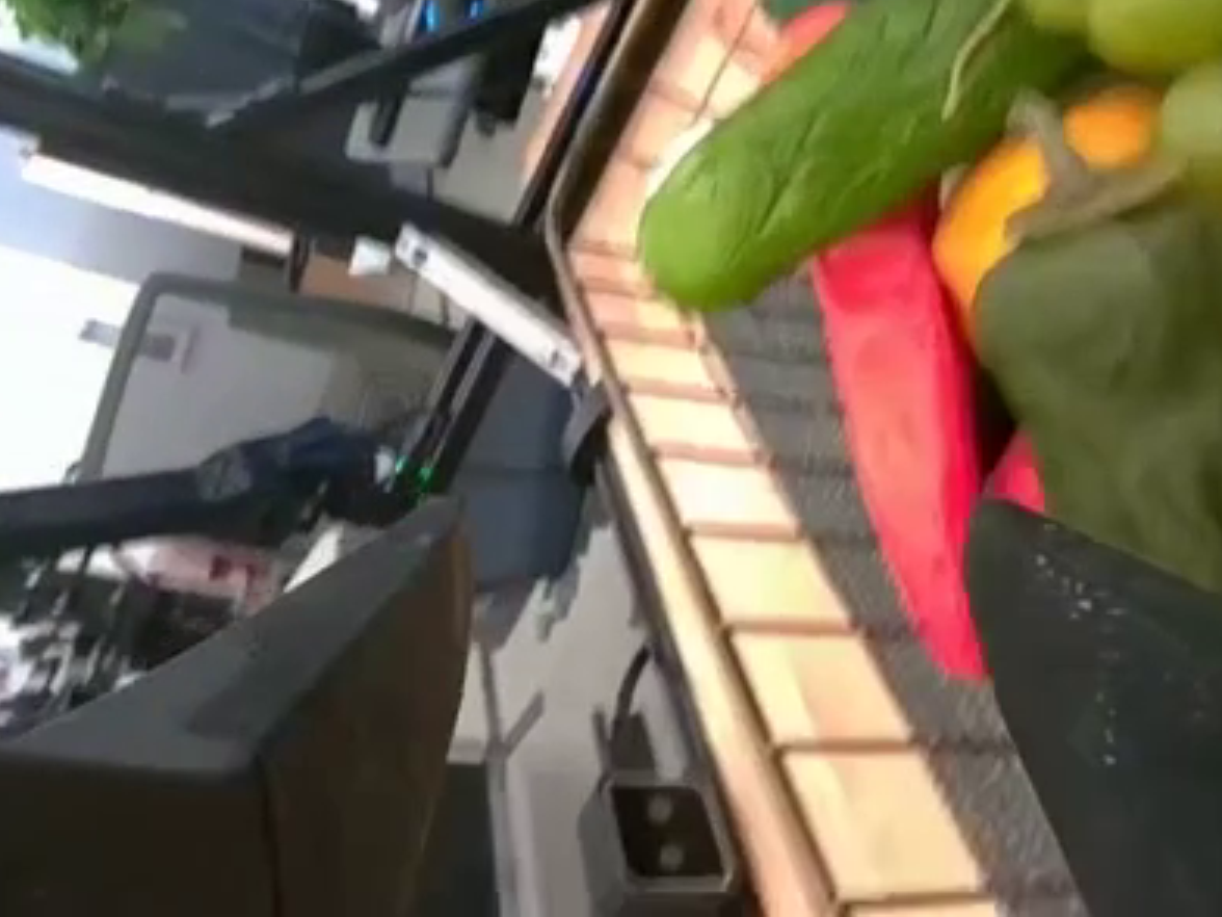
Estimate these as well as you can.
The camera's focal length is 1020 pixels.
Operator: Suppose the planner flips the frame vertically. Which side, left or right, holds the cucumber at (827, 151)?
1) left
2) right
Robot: 2
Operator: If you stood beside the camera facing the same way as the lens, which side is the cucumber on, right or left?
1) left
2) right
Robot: 2
